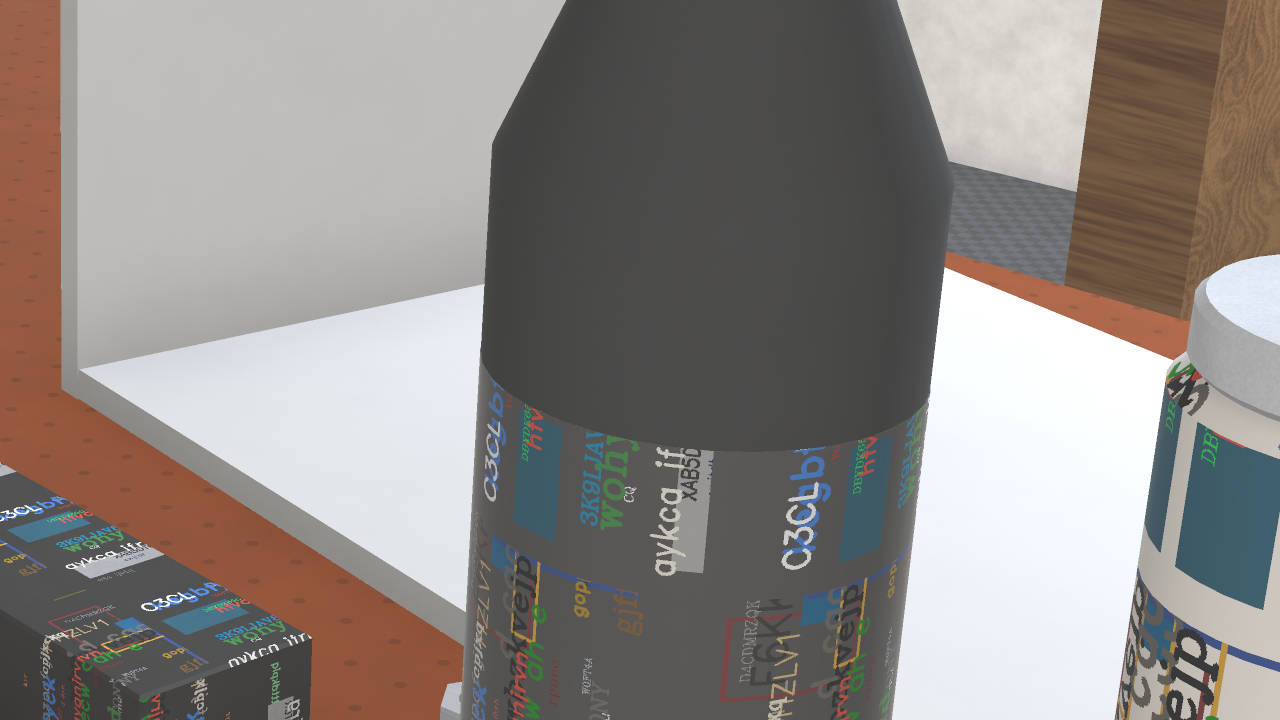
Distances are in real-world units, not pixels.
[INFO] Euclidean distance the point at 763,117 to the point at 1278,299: 17.3 centimetres
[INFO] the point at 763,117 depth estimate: 42.4 centimetres
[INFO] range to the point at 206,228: 83.5 centimetres
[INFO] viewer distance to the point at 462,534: 73.3 centimetres
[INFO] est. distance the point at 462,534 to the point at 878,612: 28.3 centimetres
